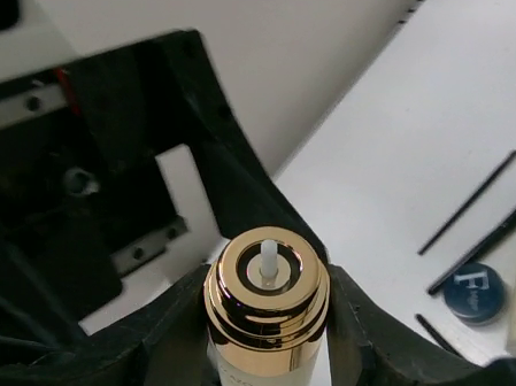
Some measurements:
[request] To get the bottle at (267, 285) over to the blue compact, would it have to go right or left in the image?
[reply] Right
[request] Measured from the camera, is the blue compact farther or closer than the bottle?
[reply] Farther
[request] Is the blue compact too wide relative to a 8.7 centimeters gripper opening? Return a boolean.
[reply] False
